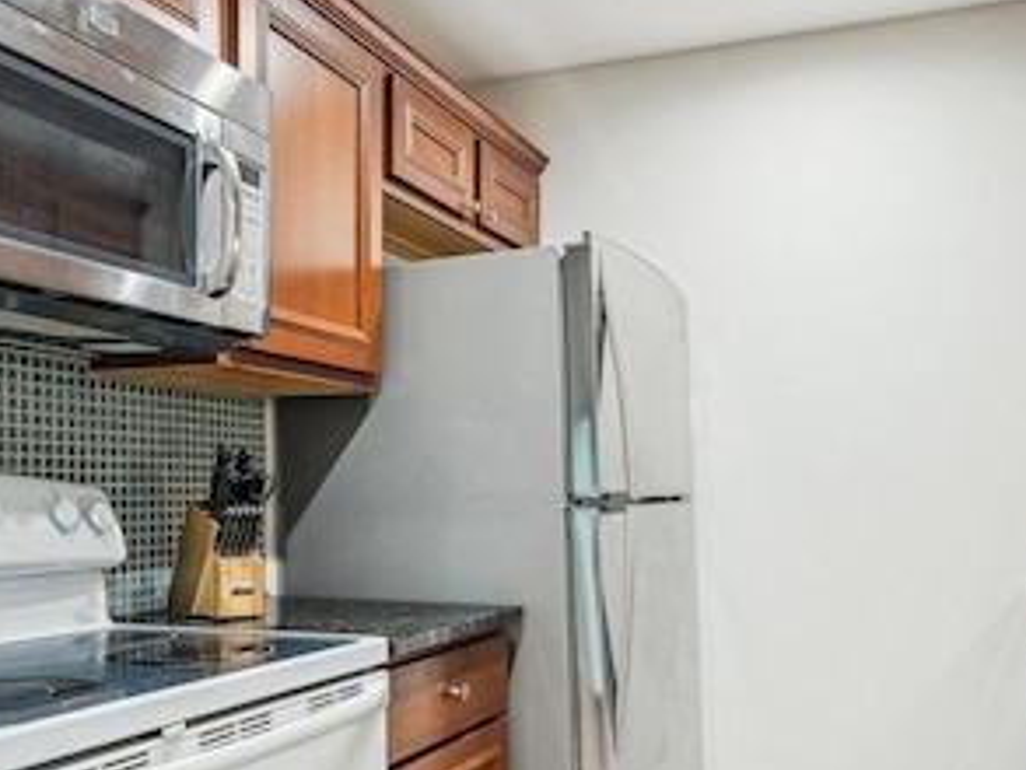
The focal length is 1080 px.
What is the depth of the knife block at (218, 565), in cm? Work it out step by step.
Endpoints: (203, 504), (203, 620)
Real size ≈ 22.6 cm
Size in pixels = 620 - 504 = 116 px
Depth = focal length * real size / size in pixels = 1080 * 22.6 / 116 = 210.4 cm
